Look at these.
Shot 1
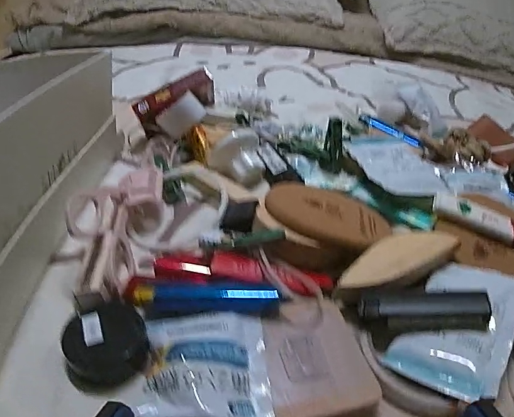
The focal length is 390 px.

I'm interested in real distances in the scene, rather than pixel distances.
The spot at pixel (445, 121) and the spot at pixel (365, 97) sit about 128 millimeters from each other.
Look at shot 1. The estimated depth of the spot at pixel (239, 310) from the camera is 207 millimeters.
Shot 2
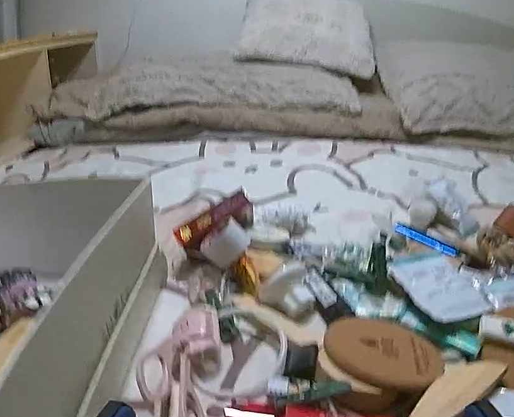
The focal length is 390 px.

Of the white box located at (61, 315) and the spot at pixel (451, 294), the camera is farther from the spot at pixel (451, 294).
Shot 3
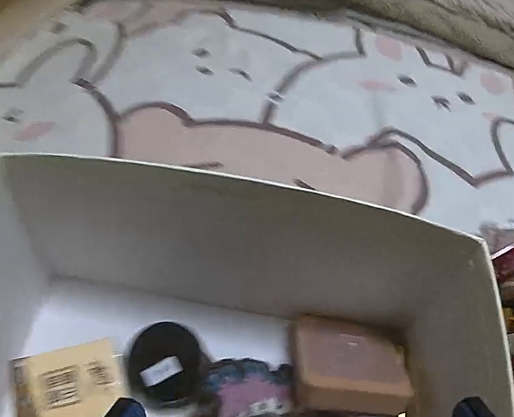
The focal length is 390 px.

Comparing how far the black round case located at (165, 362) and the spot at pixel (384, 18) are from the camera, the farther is the spot at pixel (384, 18).
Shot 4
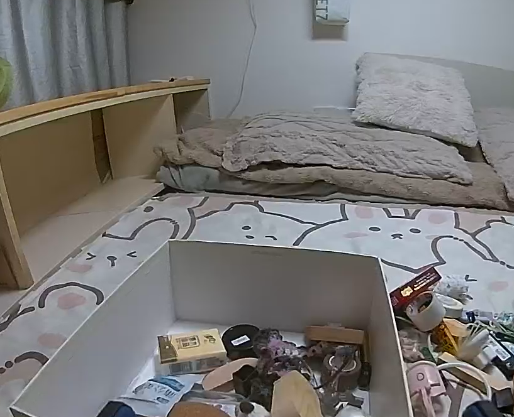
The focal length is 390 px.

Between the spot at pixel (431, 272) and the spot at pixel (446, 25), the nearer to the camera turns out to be the spot at pixel (431, 272).
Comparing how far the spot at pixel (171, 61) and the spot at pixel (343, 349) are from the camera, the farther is the spot at pixel (171, 61).
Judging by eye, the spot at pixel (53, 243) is 729 millimeters from the camera.
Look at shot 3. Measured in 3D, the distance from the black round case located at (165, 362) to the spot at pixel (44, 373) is 74 millimeters.
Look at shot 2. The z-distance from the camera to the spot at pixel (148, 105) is 888 millimeters.
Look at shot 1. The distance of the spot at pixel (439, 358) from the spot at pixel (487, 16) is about 1057 millimeters.
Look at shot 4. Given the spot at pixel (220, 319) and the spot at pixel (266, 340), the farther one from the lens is the spot at pixel (220, 319).
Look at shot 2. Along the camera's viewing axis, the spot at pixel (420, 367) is 240 millimeters out.
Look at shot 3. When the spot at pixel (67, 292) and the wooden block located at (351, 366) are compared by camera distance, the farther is the spot at pixel (67, 292).
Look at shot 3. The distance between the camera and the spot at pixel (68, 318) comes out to 235 millimeters.
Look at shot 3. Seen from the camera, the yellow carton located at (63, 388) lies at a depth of 178 millimeters.
